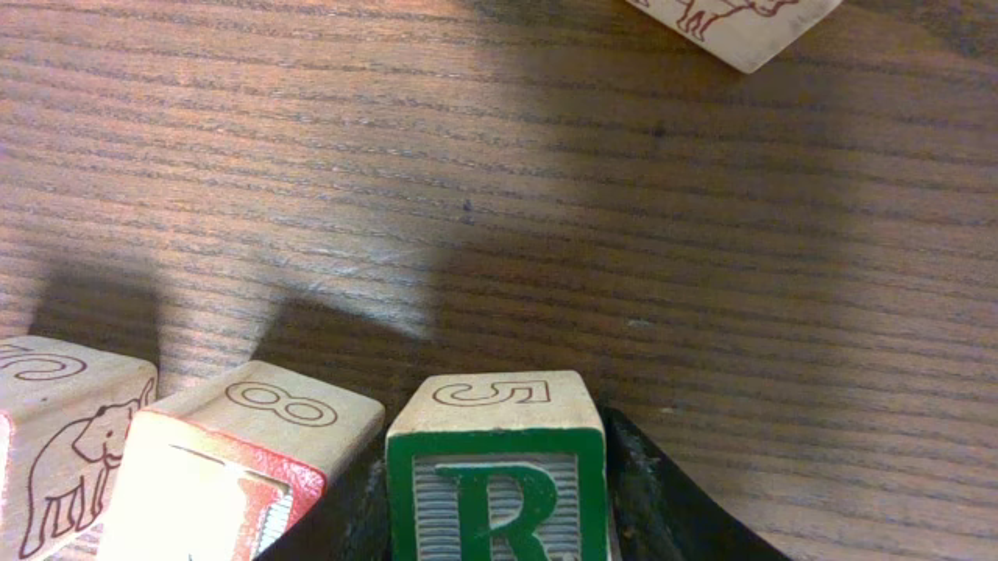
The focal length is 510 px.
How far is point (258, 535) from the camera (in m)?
0.072
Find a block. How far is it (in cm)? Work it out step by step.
Pixel: (496, 443)
Opposite edges: (389, 465), (604, 465)
Size in pixels = 604 − 389 = 215 px
Actual size ≈ 3.0 cm
Distance from the camera = focal length × actual size ÷ size in pixels = 510 × 3.0 ÷ 215 = 7.1 cm
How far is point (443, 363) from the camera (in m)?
0.099
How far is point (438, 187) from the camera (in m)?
0.097
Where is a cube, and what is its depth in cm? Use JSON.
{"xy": [240, 446], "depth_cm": 7.1}
